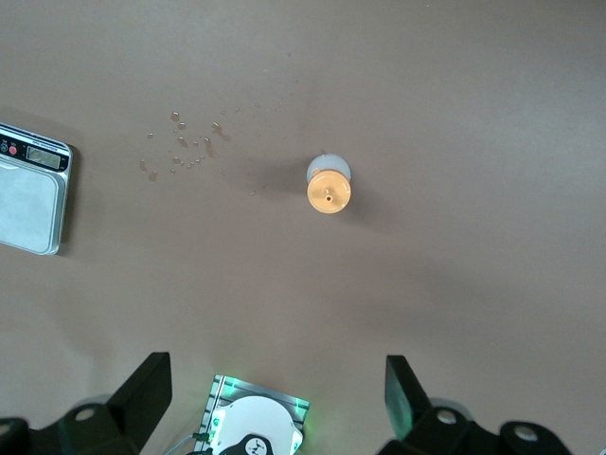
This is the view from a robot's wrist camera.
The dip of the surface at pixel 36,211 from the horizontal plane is 1°.
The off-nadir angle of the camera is 16°.
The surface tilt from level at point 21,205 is 1°.
